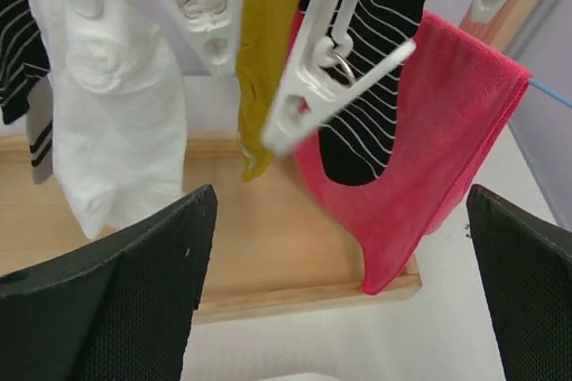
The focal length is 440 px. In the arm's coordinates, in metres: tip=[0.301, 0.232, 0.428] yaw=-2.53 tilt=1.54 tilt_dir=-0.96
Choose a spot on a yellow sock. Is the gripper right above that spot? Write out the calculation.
Yellow sock: pixel (270, 2)
Where the gripper would land: (271, 376)
Offset right in the picture ~ -0.038 m
Offset up in the picture ~ 0.190 m
Picture right, in the arm's axes = (cos(yaw), sin(yaw)) = (cos(-2.53), sin(-2.53)) = (-0.819, -0.574)
Picture up, in the arm's axes = (-sin(yaw), cos(yaw)) = (0.574, -0.819)
Move = offset right * picture right + offset up * picture up = -0.038 * (-0.819, -0.574) + 0.190 * (0.574, -0.819) = (0.140, -0.134) m
Target = tip + move = (0.301, 0.232) + (0.140, -0.134) = (0.441, 0.098) m
Length of the move = sqrt(0.140**2 + (-0.134)**2) = 0.194 m
Lined up (within 0.02 m)? 0.194 >= 0.02, so no
